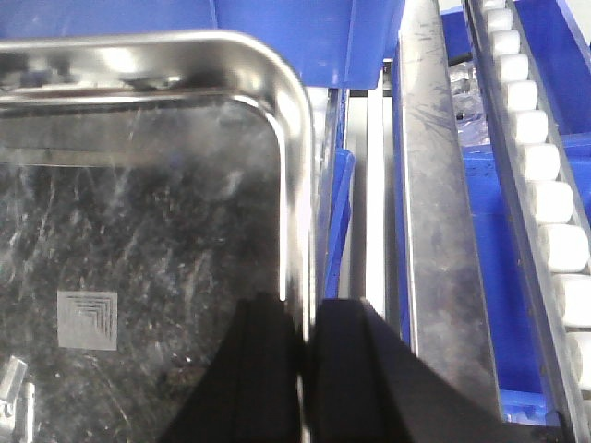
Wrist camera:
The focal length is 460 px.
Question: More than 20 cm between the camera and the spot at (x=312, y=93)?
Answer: Yep.

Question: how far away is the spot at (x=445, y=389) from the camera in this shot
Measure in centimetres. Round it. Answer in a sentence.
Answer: The z-distance from the camera to the spot at (x=445, y=389) is 8 cm.

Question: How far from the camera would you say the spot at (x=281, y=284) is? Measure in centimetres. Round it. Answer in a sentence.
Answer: Seen from the camera, the spot at (x=281, y=284) lies at a depth of 14 cm.

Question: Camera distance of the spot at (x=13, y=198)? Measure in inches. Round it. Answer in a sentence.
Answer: The range from the camera to the spot at (x=13, y=198) is 6 in.

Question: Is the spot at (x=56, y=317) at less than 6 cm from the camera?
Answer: Nope.

